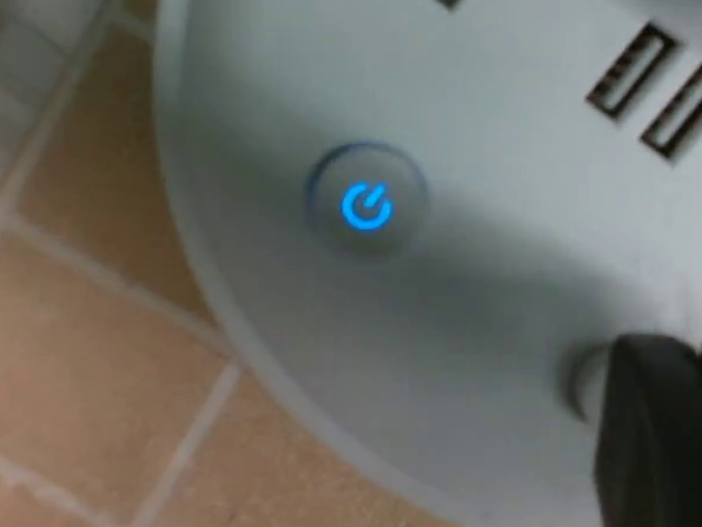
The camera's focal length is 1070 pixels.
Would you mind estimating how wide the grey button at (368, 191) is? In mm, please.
about 16 millimetres

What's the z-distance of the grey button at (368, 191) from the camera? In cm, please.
about 15 centimetres

